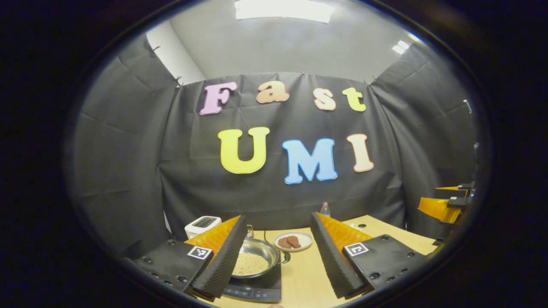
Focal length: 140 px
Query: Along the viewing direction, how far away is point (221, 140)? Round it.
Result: The camera is 0.87 meters from point (221, 140).
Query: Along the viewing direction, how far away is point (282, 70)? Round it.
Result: The camera is 2.12 meters from point (282, 70).
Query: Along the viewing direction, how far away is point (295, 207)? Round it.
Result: The camera is 0.80 meters from point (295, 207).
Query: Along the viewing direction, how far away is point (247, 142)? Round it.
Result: The camera is 0.88 meters from point (247, 142).
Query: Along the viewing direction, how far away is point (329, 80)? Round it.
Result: The camera is 0.98 meters from point (329, 80).
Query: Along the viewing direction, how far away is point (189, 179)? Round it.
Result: The camera is 0.81 meters from point (189, 179).
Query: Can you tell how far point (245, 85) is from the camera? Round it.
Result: 0.96 meters.
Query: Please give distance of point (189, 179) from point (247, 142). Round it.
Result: Roughly 0.52 meters in a straight line.
